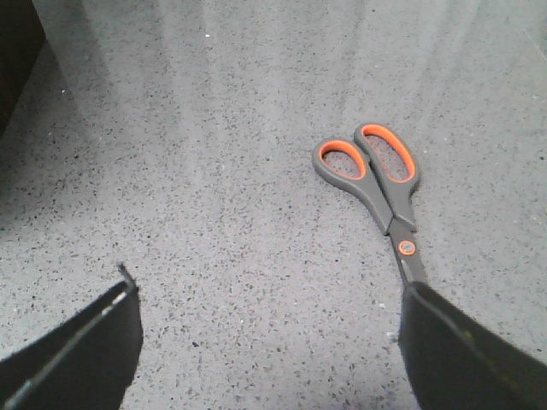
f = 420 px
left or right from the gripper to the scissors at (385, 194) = right
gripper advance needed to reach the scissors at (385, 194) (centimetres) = 19.2
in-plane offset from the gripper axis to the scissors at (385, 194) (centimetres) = right by 8.3 and down by 3.7
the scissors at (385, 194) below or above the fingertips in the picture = above
